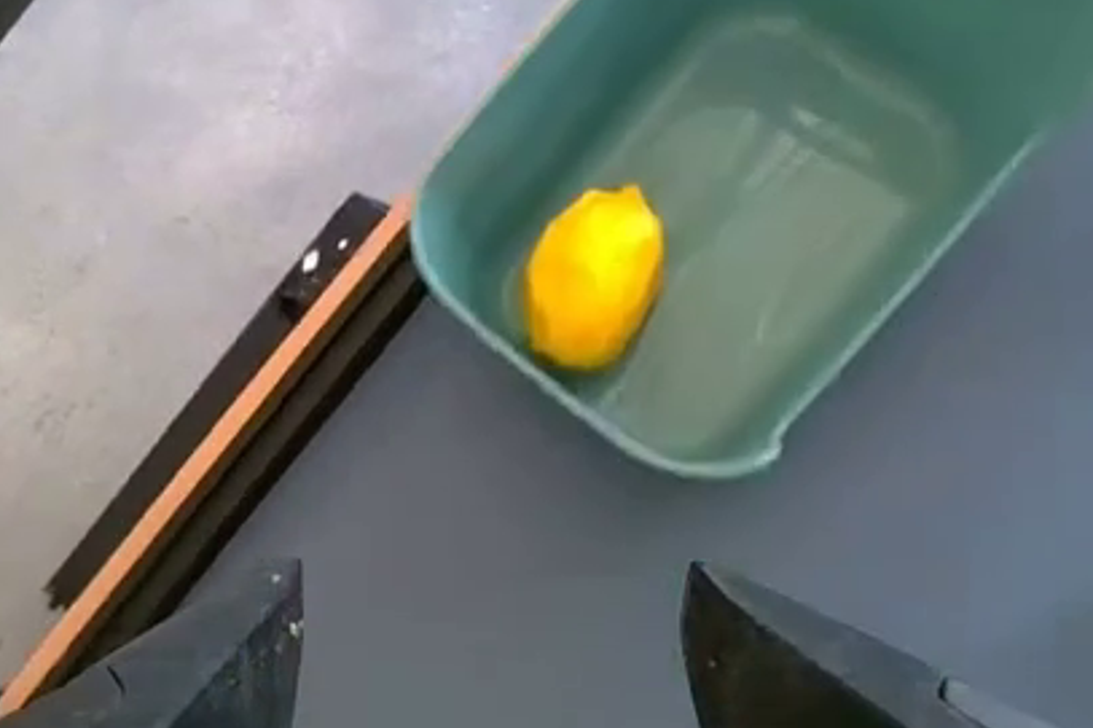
(1) In a left-to-right mirrored copy of this picture, which half holds the part of the teal basket seen at (820, 95): left or right?
Solution: left
(2) A card covers exactly one half of the image, right or left. Which half must it be if the part of the teal basket seen at (820, 95) is hidden?
Solution: right
